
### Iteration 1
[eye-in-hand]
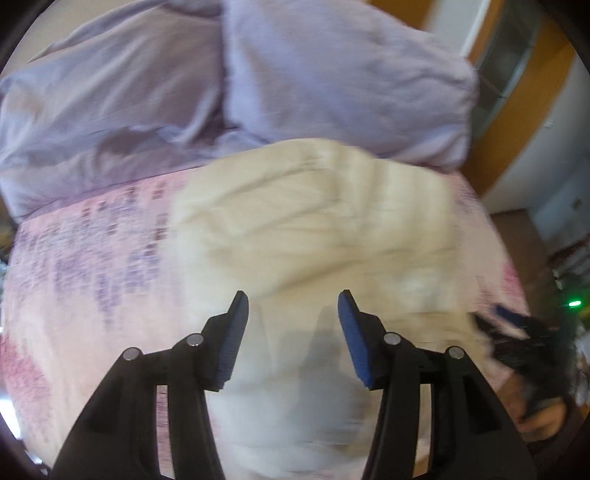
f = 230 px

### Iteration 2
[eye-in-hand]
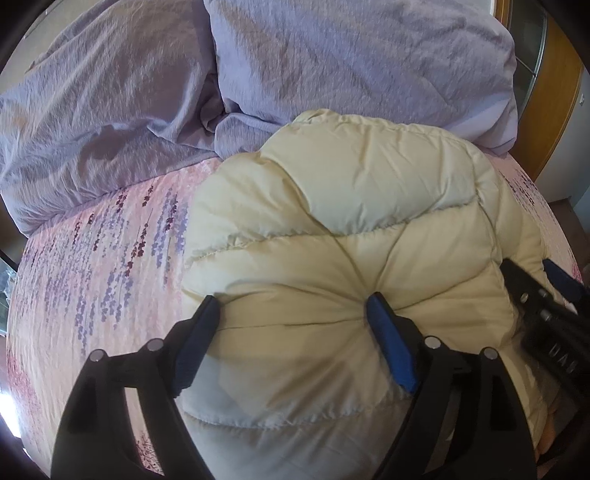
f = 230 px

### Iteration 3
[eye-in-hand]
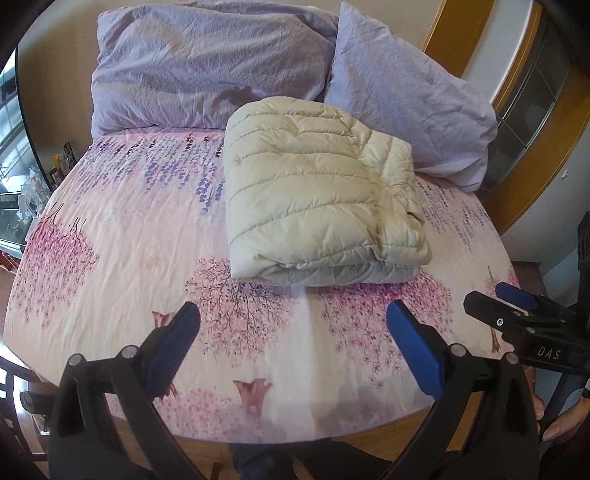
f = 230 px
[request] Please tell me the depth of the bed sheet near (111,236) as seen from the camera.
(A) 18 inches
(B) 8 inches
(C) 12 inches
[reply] B
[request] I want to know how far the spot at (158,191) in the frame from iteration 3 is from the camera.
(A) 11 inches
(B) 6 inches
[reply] A
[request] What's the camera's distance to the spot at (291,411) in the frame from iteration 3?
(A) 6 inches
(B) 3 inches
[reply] A
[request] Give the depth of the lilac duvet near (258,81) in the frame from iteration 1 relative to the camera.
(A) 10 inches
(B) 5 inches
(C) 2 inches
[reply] A
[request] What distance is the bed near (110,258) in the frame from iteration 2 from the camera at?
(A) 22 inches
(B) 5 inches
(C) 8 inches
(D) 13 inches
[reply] C
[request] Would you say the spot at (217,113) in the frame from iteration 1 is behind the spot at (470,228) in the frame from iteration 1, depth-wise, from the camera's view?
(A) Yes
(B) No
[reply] B
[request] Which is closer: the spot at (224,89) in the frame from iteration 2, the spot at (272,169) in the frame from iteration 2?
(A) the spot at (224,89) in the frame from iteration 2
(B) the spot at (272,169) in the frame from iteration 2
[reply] B
